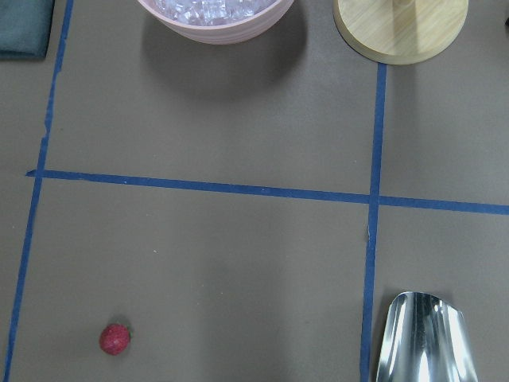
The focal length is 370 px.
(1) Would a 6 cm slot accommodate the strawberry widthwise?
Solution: yes
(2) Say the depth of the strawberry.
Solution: That's 39.0 cm.
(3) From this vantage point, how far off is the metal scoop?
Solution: I'd estimate 36.4 cm.
